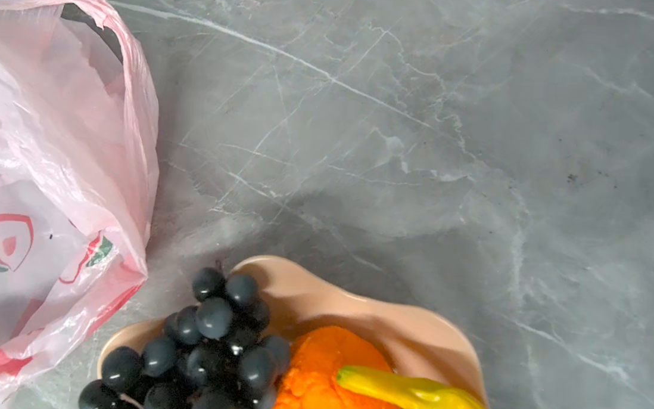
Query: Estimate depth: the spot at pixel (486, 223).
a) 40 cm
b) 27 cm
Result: b
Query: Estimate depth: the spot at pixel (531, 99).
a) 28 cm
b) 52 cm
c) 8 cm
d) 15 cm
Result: a
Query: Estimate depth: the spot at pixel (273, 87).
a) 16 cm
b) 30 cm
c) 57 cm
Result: b
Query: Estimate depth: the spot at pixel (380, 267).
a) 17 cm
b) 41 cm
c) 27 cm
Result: c
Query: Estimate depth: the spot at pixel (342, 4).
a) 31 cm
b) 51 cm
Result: a
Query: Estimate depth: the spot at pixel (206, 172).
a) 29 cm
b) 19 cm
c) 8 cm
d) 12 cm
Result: a
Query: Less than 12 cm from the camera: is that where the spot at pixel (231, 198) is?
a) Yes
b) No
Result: b
